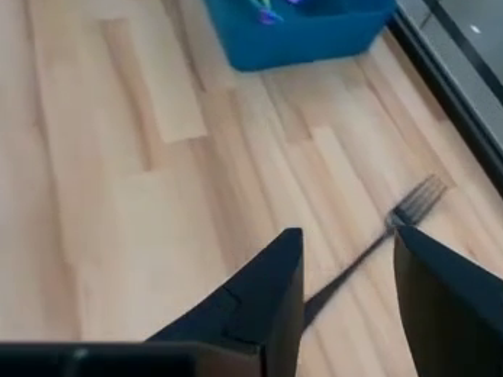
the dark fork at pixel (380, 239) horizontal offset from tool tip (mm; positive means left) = -51
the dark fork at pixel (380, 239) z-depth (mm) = 410
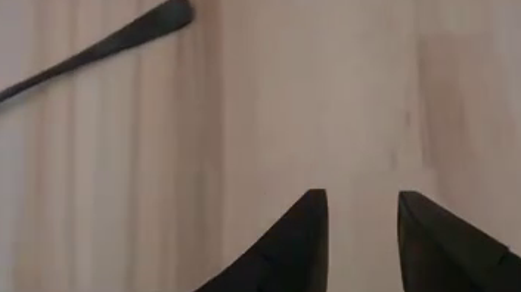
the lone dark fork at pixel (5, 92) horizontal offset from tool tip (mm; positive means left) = 200
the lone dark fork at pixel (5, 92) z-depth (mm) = 275
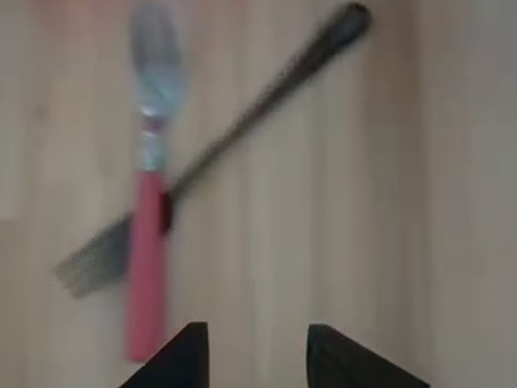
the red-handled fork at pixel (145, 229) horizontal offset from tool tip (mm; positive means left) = 50
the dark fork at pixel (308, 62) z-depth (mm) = 263
